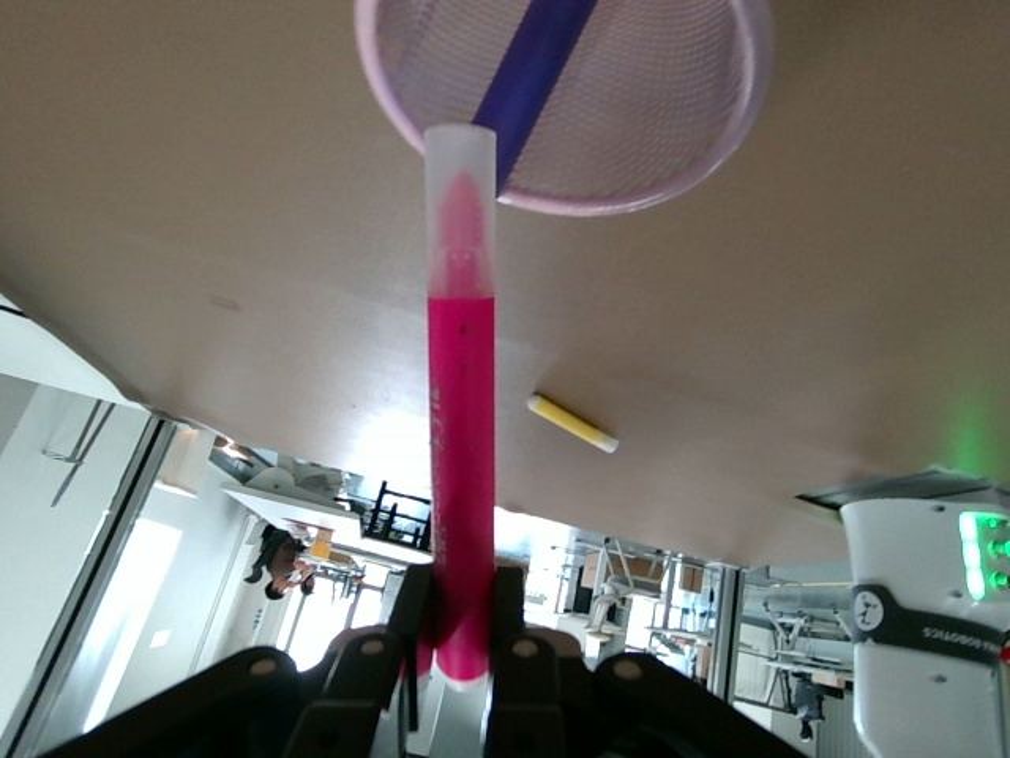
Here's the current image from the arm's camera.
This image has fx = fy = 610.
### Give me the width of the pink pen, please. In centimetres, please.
Around 1.4 cm

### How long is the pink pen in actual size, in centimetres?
Around 12.2 cm

